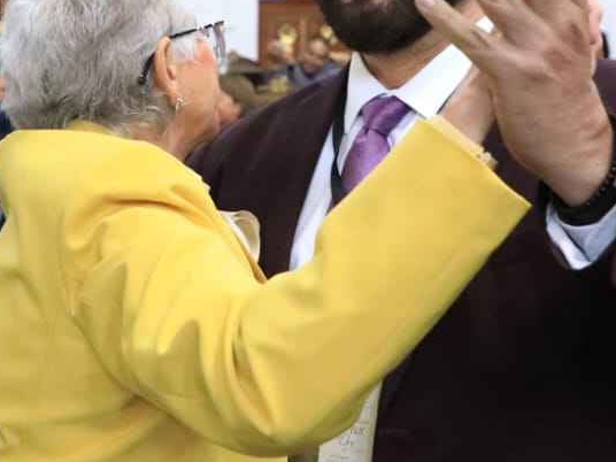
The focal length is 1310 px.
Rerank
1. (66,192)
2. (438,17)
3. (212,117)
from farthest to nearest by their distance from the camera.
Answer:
(212,117)
(66,192)
(438,17)

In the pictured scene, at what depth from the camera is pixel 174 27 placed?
1.44 m

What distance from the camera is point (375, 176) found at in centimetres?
106

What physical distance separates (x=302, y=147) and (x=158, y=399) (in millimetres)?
560

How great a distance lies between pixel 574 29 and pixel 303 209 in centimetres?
62

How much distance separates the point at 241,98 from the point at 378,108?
384cm

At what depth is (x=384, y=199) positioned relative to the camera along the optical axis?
3.45 feet

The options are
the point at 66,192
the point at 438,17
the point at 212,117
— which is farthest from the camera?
the point at 212,117

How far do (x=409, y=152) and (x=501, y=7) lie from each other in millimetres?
136

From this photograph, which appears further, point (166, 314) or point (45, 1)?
point (45, 1)

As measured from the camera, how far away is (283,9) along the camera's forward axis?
12773 mm

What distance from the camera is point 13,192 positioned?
52.1 inches

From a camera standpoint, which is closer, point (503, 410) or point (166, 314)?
point (166, 314)

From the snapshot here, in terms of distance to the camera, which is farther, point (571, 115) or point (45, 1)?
point (45, 1)

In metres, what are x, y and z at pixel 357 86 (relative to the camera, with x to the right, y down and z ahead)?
(0.06, -0.18, 1.64)

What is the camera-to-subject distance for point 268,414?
1.07 m

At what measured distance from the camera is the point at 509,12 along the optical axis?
101cm

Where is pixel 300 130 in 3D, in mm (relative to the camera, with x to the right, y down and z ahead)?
(-10, -129, 1670)

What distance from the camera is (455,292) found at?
1.06 m

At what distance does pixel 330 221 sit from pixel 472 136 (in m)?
0.14

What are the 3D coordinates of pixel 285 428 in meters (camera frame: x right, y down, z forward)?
(-0.02, 0.16, 1.07)

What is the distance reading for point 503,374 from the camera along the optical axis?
1358 millimetres

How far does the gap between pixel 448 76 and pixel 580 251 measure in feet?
1.38
